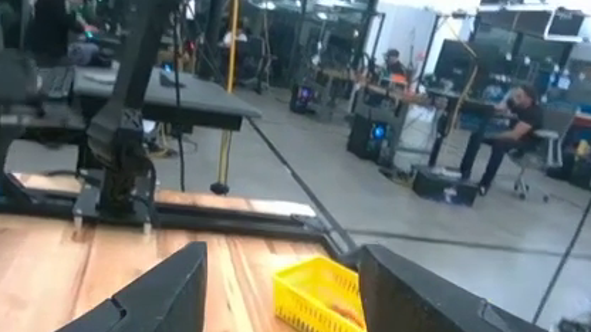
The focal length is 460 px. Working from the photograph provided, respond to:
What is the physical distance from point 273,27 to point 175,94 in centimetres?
469.7

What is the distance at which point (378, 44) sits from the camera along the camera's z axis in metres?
5.616

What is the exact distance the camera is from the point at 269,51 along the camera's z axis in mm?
5697

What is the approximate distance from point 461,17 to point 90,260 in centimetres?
550.5

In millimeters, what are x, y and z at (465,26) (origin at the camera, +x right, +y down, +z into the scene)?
(1902, -1584, 5478)

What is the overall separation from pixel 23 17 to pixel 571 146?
6322 mm

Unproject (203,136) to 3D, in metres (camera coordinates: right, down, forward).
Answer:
(-0.868, -0.273, 4.271)

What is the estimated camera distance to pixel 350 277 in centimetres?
63.5

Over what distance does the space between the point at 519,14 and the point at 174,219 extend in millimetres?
5678

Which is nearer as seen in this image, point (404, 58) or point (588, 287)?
point (588, 287)

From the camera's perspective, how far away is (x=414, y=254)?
308.3 centimetres

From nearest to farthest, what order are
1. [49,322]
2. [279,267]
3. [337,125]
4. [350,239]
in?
1. [49,322]
2. [279,267]
3. [350,239]
4. [337,125]

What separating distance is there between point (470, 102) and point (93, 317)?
4.754 m

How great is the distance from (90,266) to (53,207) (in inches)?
6.05

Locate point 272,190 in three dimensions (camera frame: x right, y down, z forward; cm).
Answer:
(-19.5, 19.6, 362.9)

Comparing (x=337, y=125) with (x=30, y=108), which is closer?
(x=30, y=108)

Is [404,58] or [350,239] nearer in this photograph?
[350,239]

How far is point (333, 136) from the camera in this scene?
19.431 ft

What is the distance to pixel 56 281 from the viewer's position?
1.761ft

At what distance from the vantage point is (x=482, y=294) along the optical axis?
2.764m

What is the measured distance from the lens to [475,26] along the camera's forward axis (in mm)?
5378

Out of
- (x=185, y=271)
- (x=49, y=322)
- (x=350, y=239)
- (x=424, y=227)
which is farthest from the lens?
(x=424, y=227)

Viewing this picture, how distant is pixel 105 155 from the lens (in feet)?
2.203
